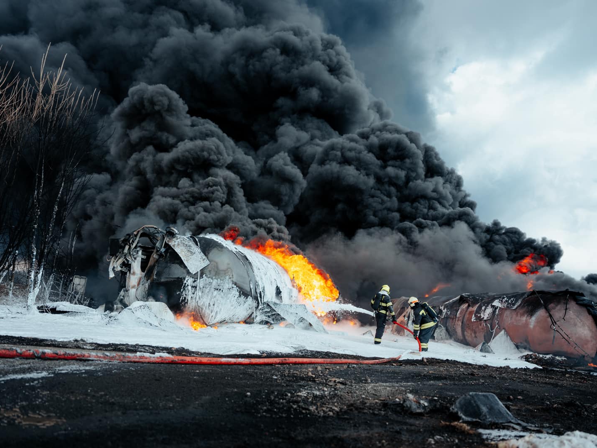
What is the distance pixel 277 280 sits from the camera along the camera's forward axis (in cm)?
1214

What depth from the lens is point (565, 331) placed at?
33.8 feet

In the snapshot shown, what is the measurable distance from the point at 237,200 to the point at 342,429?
70.1 feet

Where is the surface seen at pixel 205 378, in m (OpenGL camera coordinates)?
(-0.82, -1.35, -3.38)

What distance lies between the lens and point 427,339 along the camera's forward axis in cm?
964

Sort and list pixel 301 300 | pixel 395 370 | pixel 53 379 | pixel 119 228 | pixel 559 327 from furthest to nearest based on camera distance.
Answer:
pixel 119 228 → pixel 301 300 → pixel 559 327 → pixel 395 370 → pixel 53 379

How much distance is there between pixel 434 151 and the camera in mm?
36165

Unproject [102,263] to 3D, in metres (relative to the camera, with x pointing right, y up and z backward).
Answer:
(-13.19, -2.63, -25.88)

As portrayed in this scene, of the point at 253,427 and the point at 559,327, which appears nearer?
the point at 253,427

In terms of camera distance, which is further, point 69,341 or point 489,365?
point 489,365

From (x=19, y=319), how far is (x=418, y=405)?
6761mm

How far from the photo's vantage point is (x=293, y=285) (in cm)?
1372

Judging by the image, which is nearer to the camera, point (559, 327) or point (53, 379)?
point (53, 379)

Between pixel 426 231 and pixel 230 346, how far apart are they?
23636mm

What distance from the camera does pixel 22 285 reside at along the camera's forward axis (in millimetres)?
16145

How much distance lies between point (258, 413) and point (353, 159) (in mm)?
28976

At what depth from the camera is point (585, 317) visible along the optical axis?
1009 cm

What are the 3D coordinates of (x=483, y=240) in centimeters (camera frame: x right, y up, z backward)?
(1392, -123, -2918)

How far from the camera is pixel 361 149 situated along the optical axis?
30726 millimetres

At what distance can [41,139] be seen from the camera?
9978mm

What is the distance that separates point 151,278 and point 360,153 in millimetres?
24020

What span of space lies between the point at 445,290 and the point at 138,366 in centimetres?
2445

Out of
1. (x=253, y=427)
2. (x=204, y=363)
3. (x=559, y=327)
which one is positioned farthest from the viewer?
(x=559, y=327)
